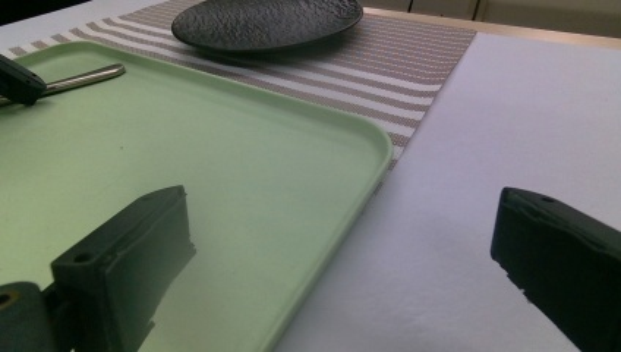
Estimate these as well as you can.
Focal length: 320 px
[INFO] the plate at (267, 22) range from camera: 34.9 centimetres
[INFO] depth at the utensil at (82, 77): 27.8 centimetres
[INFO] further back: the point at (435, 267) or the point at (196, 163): the point at (196, 163)
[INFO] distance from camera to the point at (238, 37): 32.4 centimetres
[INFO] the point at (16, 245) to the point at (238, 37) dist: 25.3 centimetres
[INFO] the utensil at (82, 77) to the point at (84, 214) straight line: 17.1 centimetres
